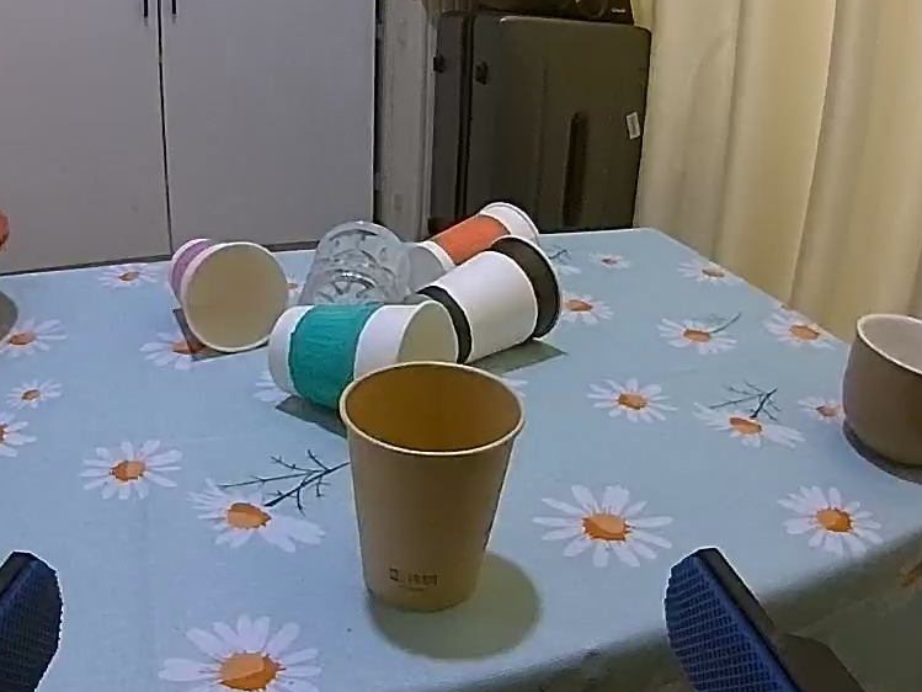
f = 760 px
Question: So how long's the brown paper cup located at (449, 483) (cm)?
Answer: That's around 10 centimeters.

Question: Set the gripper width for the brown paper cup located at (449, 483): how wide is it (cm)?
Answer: About 6 centimeters.

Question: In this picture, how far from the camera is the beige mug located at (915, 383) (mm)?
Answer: That's 354 millimeters.

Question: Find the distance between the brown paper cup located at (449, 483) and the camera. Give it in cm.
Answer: Roughly 27 centimeters from the viewpoint.

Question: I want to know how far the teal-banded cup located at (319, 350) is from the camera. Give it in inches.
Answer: The camera is 17 inches from the teal-banded cup located at (319, 350).

